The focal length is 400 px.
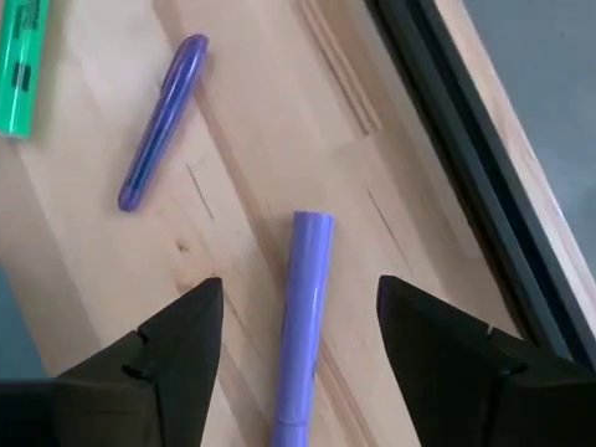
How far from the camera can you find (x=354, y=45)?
0.640 feet

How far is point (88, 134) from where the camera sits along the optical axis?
18.4 centimetres

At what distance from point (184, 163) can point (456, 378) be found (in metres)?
0.15

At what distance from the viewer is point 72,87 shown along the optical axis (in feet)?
0.60

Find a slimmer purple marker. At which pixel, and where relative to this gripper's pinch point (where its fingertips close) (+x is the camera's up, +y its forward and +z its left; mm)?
[163, 122], offset (65, 69, 64)

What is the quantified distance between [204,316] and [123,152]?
0.433 feet

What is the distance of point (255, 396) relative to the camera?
186 millimetres

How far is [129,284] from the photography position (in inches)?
7.20

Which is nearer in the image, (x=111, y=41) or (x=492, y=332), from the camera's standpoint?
(x=492, y=332)

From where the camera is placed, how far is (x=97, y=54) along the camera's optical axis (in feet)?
0.61

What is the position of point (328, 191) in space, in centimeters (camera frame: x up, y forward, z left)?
(1.5, 19.2, -1.4)

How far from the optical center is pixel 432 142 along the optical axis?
0.20 meters

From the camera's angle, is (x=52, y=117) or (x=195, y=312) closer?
(x=195, y=312)

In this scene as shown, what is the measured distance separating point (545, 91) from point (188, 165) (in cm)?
17.3

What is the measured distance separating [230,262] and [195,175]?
0.145ft

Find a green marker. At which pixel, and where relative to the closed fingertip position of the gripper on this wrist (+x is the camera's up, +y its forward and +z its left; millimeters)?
(16, 66), offset (89, 58, 127)

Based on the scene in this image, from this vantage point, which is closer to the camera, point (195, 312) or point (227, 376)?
point (195, 312)

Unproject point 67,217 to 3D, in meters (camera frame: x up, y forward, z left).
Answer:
(0.003, 0.182, 0.109)

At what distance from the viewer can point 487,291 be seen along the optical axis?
0.20 m
